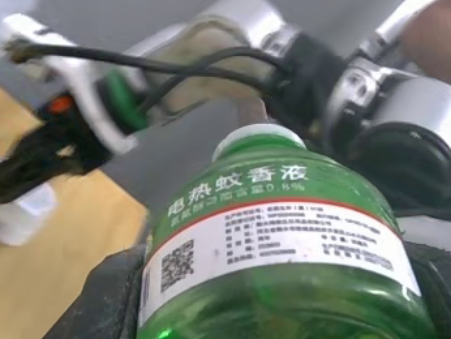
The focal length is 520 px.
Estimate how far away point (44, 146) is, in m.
0.365
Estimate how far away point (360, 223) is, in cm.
6.9
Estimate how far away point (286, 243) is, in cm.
6.3
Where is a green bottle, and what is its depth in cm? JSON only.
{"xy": [286, 327], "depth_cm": 6.4}
